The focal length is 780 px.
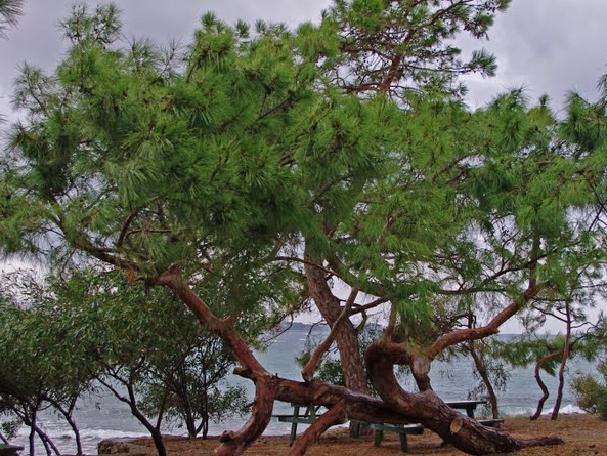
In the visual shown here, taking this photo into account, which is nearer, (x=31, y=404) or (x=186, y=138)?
(x=186, y=138)

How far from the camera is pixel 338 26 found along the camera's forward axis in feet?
34.7

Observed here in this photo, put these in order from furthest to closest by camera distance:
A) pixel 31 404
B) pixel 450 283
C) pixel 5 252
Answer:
pixel 31 404 > pixel 450 283 > pixel 5 252

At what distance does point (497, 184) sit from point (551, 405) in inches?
1082

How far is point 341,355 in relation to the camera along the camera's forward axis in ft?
40.8

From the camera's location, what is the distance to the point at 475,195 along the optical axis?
7.65 meters

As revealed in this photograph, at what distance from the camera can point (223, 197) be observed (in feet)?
18.4

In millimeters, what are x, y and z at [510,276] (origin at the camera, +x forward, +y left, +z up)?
(8154, -2177, -506)

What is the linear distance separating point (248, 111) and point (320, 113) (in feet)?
2.17

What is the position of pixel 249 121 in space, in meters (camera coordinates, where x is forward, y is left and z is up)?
(6.29, 0.43, 0.85)

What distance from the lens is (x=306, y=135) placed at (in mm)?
5917

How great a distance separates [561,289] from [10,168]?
502cm

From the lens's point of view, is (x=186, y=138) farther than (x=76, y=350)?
No

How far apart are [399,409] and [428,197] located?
8.68 ft

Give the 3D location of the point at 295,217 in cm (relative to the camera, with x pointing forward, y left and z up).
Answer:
(604, 6, 8)

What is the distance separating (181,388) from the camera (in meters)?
12.0

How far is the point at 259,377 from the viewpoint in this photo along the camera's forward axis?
7673 millimetres

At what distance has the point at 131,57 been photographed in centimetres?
683

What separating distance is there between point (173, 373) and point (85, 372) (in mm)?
1641

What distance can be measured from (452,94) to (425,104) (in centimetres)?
255

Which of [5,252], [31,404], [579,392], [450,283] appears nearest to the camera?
[5,252]

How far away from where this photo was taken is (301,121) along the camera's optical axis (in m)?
6.03

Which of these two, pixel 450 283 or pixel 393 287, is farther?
pixel 450 283
